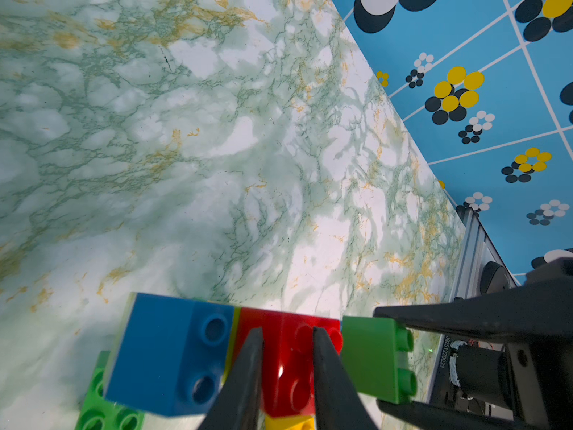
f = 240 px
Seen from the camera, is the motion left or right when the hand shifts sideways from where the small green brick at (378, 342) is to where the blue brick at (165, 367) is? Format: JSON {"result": "left"}
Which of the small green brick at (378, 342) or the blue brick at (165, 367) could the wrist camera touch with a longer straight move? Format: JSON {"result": "the small green brick"}
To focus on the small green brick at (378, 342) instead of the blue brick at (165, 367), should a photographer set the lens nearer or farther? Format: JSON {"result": "farther"}
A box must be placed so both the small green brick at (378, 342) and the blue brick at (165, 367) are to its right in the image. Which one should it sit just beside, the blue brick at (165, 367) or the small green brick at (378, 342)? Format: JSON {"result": "the blue brick"}
